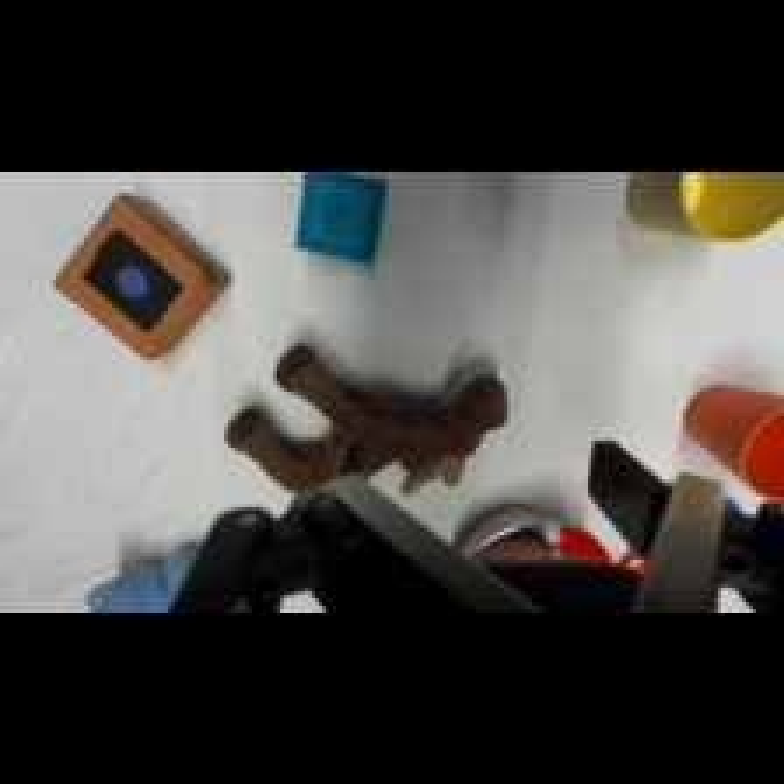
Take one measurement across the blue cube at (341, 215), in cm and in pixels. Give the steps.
Physical size ~ 5.8 cm
Opposite edges: (298, 209), (381, 222)
Apparent size = sqrt((381 - 298)**2 + (222 - 209)**2) = 84 px
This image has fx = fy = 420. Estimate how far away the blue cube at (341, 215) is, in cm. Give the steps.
Distance from the camera = focal length * physical size / apparent size = 420 * 5.8 / 84 = 29.0 cm
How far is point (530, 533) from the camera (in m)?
0.396
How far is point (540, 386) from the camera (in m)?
0.384
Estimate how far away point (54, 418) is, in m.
0.382
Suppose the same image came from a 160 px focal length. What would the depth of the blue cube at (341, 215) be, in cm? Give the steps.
Distance from the camera = focal length * physical size / apparent size = 160 * 5.8 / 84 = 11.0 cm
